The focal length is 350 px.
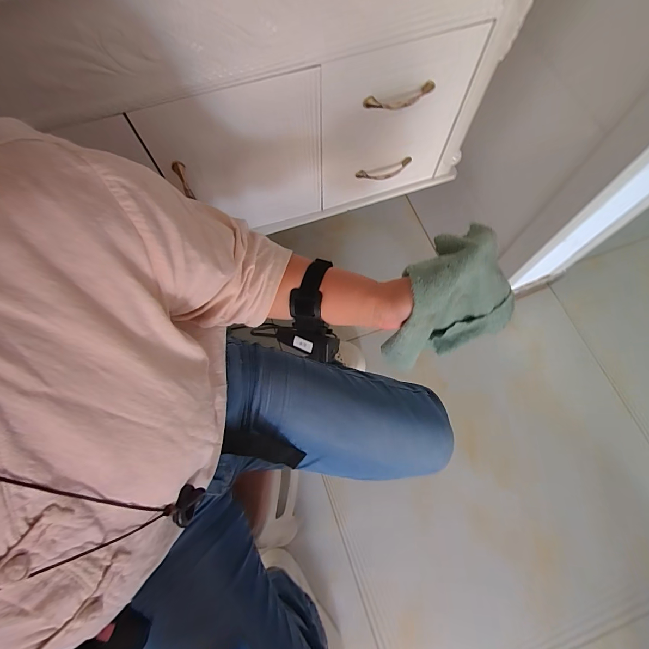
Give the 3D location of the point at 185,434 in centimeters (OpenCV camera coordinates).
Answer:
(-10.7, 8.4, 26.9)

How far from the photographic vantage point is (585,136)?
0.67 m

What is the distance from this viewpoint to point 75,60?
0.36 meters

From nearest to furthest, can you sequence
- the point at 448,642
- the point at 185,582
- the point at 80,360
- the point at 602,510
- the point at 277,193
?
1. the point at 80,360
2. the point at 185,582
3. the point at 277,193
4. the point at 448,642
5. the point at 602,510

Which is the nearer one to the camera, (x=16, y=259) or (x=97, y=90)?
(x=16, y=259)

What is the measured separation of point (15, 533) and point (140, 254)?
0.540 feet

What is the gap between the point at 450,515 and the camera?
88.7 centimetres

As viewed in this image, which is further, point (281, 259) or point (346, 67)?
point (346, 67)

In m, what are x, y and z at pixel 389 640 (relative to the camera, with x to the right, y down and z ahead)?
(0.136, 0.666, 0.739)

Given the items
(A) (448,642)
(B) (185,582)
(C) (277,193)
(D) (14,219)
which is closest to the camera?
(D) (14,219)

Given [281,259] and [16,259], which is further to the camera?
[281,259]

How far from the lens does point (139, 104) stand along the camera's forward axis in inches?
16.52

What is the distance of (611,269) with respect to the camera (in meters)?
1.06

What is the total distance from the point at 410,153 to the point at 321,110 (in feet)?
0.75

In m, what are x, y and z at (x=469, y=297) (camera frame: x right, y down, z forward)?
(0.155, -0.029, 0.375)

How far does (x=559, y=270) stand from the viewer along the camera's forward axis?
3.038 feet

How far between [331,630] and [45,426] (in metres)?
0.86

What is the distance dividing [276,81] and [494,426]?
0.94 m

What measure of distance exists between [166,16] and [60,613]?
503 mm

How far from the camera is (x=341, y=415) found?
1.718 feet

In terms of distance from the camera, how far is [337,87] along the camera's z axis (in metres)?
0.49

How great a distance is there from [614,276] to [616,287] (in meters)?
0.04

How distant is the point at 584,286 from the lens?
1045 millimetres
